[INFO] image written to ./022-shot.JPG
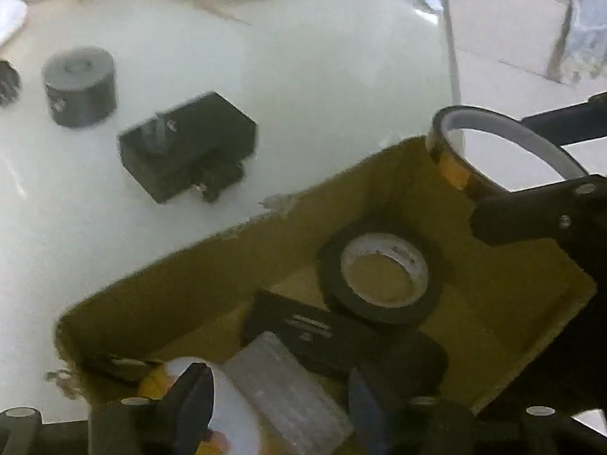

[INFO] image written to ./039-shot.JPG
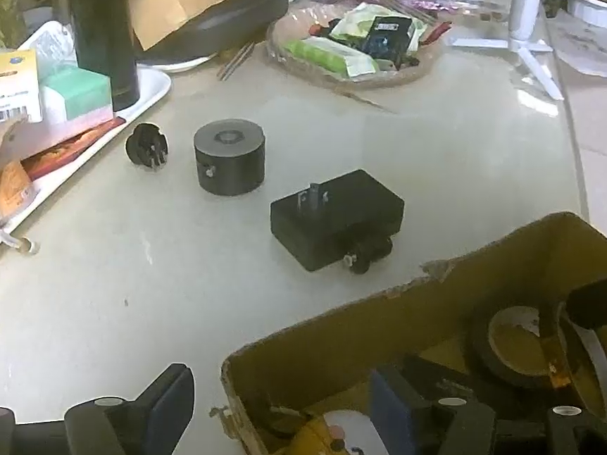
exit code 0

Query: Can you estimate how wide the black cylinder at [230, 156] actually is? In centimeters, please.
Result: approximately 5.6 centimeters
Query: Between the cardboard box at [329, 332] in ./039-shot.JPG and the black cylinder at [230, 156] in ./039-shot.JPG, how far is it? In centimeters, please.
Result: approximately 20.3 centimeters
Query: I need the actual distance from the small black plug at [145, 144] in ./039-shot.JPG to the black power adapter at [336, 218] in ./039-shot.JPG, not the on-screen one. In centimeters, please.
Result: approximately 18.8 centimeters
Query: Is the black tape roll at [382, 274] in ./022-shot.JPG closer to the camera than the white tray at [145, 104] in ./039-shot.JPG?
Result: yes
